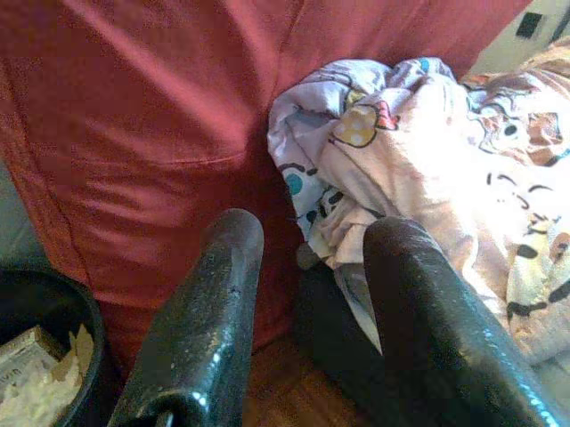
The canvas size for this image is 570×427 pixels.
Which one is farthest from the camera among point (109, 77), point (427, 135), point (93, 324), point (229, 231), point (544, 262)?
point (93, 324)

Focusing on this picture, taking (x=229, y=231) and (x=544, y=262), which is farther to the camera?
(x=544, y=262)

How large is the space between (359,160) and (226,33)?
19.5 centimetres

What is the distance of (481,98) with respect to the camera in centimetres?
75.7

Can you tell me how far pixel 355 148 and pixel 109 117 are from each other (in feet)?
0.863

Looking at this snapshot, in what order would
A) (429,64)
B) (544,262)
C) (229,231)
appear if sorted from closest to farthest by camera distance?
(229,231), (544,262), (429,64)

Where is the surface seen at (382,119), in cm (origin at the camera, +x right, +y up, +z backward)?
(11.5, 10.9, -42.0)

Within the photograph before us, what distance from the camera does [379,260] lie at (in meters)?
0.091

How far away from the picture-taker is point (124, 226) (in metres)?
0.438

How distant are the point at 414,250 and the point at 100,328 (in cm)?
48.2

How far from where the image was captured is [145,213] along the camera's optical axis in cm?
44.3

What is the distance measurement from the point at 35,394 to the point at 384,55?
0.758m

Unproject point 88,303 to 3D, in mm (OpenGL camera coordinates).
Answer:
(-259, -121, -476)

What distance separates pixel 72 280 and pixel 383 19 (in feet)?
1.869

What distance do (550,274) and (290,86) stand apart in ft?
1.239

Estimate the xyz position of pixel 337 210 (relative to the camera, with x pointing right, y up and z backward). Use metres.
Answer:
(0.067, 0.003, -0.458)

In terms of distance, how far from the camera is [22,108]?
31.1 cm

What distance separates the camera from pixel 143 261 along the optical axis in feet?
1.588

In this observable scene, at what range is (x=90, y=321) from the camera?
0.508 meters

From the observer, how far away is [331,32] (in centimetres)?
46.3

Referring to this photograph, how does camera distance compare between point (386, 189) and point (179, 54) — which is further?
point (386, 189)

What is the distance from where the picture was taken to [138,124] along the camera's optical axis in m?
0.357
